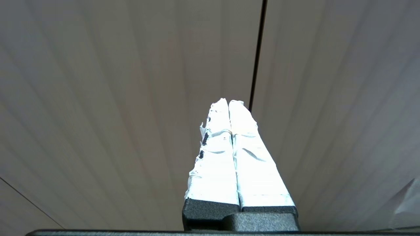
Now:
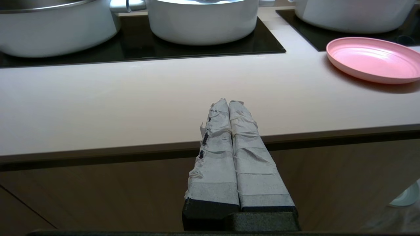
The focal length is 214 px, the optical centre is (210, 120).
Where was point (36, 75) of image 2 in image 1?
out of view
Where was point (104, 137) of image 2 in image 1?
out of view
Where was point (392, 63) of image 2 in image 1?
out of view
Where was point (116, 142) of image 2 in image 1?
out of view
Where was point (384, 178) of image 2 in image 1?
out of view
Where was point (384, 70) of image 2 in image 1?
out of view
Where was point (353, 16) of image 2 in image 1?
out of view
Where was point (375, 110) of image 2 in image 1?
out of view
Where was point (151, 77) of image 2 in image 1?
out of view
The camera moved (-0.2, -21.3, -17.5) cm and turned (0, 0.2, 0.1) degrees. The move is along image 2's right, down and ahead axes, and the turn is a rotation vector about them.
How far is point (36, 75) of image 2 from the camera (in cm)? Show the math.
In image 1: out of view, so can't triangulate
Estimated depth ≈ 46.2 cm
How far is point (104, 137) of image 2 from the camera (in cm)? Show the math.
In image 1: out of view, so can't triangulate
Estimated depth ≈ 32.7 cm
